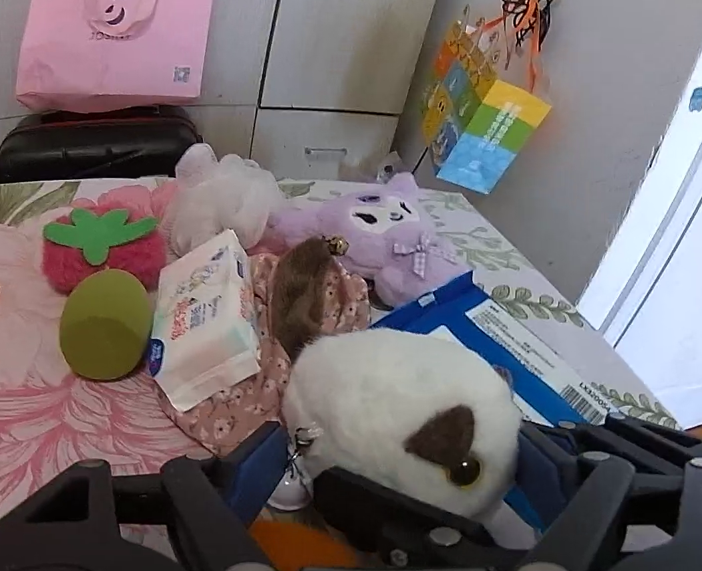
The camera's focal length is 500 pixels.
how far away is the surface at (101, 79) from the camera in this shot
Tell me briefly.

26.2 inches, roughly.

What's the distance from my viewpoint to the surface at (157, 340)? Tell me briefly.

7.5 inches.

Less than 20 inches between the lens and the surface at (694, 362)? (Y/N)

N.

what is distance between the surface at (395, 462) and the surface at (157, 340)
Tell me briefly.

I'd say 4.6 inches.

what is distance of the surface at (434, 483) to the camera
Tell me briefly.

4.5 inches.

